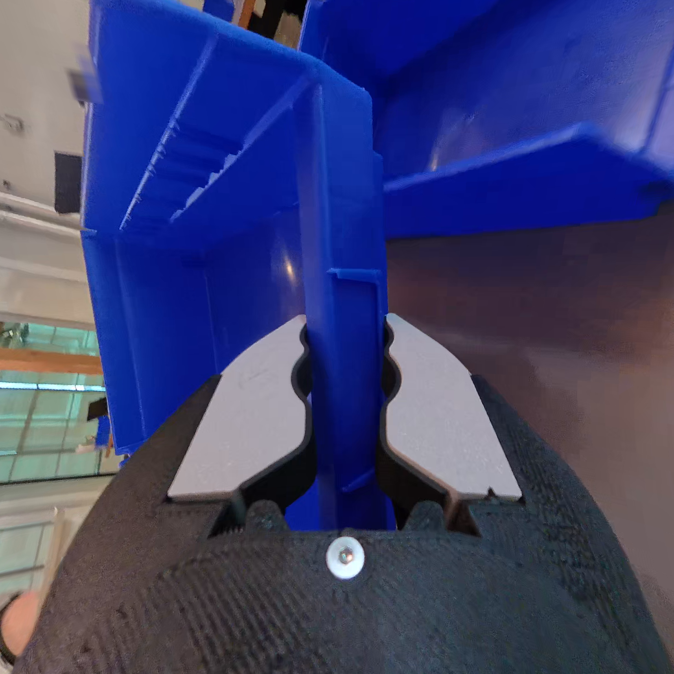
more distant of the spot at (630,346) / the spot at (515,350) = The spot at (515,350).
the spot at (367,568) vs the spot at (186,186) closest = The spot at (367,568).
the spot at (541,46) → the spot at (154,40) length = 255 millimeters.
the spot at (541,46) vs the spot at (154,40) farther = The spot at (541,46).
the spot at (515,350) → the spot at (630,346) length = 56 millimeters.
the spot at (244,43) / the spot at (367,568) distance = 126 millimeters.
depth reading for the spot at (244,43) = 89 millimeters.
